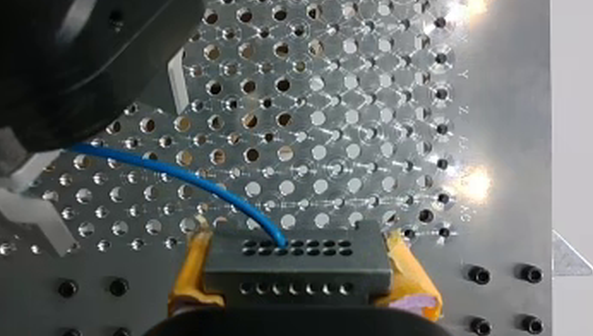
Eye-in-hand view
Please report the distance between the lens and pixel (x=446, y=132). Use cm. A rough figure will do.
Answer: Close to 30 centimeters.
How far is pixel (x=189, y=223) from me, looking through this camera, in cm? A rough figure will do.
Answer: The camera is 30 centimeters from pixel (x=189, y=223).
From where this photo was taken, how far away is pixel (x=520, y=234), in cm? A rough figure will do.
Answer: Its depth is about 30 centimeters.
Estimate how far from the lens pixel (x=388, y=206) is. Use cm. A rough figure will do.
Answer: Depth: 30 centimeters.
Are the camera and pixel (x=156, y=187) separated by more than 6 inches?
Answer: yes
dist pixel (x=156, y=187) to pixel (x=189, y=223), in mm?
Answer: 29 millimeters or so.
